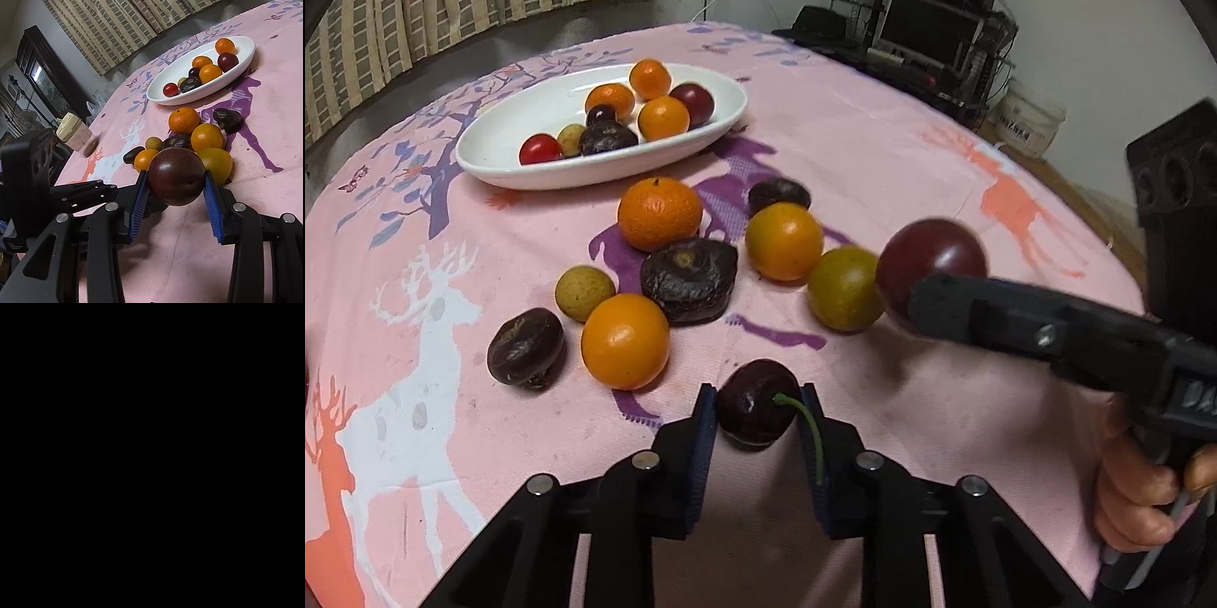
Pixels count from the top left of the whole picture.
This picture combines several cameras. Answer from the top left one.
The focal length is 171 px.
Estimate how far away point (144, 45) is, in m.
1.20
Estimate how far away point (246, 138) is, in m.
0.18
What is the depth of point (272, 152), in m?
0.15
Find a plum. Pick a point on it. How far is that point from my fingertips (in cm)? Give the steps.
Where the fingertips would meet: at (177, 178), depth ~ 12.9 cm
Plum: at (176, 176), depth ~ 10.3 cm
Forward = object depth - fingertip depth = 10.3 - 12.9 = -2.6 cm
Right of the fingertips ~ -0.1 cm
Down from the fingertips ~ -0.9 cm
Total distance = sqrt(forward**2 + right**2 + down**2) = sqrt((-2.6)**2 + (-0.1)**2 + (-0.9)**2) = 2.8 cm
